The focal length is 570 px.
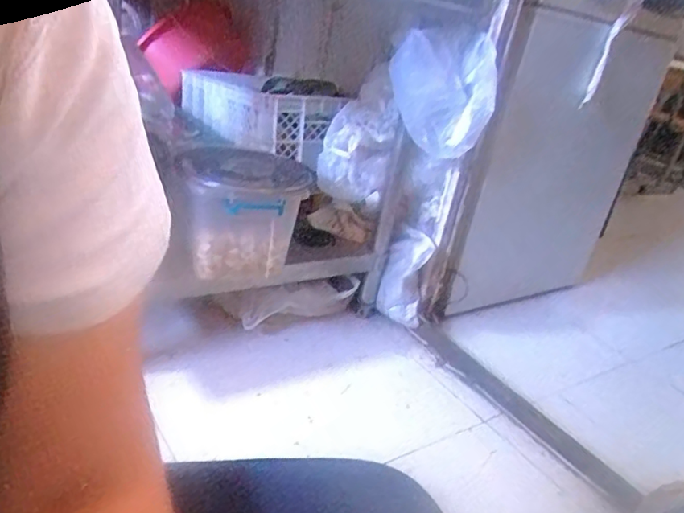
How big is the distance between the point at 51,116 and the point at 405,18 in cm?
136.2

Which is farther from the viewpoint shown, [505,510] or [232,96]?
[232,96]

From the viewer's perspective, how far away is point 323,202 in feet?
5.03

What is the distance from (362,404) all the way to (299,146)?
0.67m

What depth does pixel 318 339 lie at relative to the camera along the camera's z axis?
147.6 cm

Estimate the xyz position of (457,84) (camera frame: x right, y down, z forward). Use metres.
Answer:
(0.276, -0.411, 1.358)

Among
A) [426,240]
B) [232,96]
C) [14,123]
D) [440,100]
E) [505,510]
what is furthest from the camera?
[232,96]

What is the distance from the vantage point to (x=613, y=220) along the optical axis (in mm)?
1046

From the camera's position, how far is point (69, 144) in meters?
0.21

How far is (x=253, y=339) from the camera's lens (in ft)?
4.82

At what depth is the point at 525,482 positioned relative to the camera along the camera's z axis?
1095 mm

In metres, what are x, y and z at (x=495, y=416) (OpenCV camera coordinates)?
(0.335, 0.351, 1.241)

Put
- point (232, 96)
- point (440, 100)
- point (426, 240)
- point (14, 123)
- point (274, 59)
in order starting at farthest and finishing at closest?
point (274, 59) → point (232, 96) → point (426, 240) → point (440, 100) → point (14, 123)

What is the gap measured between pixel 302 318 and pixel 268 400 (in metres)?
0.23

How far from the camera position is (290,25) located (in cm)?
202.2

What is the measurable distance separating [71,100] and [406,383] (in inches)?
48.85

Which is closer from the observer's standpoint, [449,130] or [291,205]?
[291,205]

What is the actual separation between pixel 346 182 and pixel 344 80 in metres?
0.36

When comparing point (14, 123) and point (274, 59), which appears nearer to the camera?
point (14, 123)

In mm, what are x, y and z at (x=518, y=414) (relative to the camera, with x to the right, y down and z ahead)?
(383, 342, 1231)

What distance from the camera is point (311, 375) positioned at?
1.42 m

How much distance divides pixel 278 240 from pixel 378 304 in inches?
17.02

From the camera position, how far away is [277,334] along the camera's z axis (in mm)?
1484
